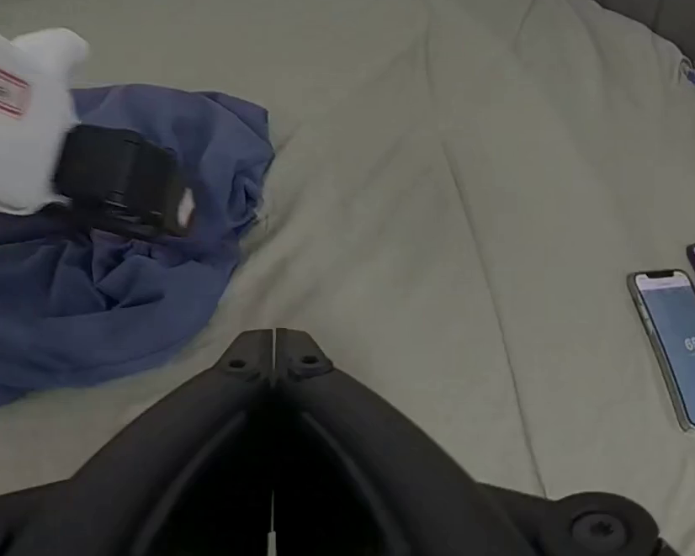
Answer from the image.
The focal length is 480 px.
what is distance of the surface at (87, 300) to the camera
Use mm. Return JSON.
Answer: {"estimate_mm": 287}
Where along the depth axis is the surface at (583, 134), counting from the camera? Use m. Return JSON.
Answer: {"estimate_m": 0.492}
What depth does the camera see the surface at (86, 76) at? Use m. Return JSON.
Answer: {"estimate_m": 0.480}
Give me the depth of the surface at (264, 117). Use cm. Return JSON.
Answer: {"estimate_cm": 42.2}
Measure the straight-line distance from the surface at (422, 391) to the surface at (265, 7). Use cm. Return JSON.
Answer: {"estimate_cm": 63.6}
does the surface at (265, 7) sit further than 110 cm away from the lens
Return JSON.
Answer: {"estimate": false}
